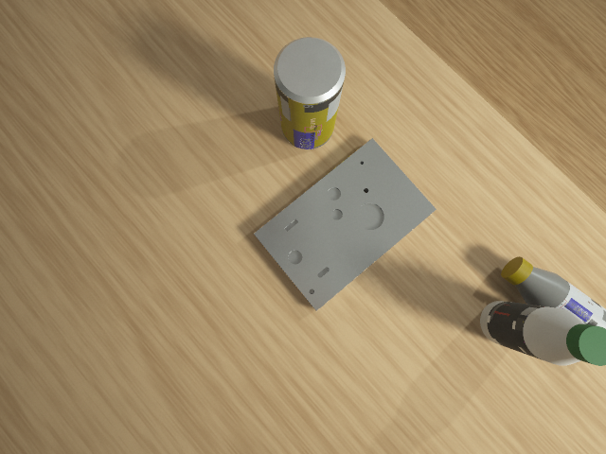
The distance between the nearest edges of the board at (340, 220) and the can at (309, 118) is 0.034 metres.
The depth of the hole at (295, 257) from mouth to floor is 0.004 metres.
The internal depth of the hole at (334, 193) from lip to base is 0.004 metres.
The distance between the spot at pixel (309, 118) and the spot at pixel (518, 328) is 0.286 metres.
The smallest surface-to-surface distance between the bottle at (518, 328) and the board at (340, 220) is 0.123 metres.
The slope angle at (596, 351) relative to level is 0 degrees.
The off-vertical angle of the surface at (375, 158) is 90 degrees.
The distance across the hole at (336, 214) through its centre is 0.013 metres.
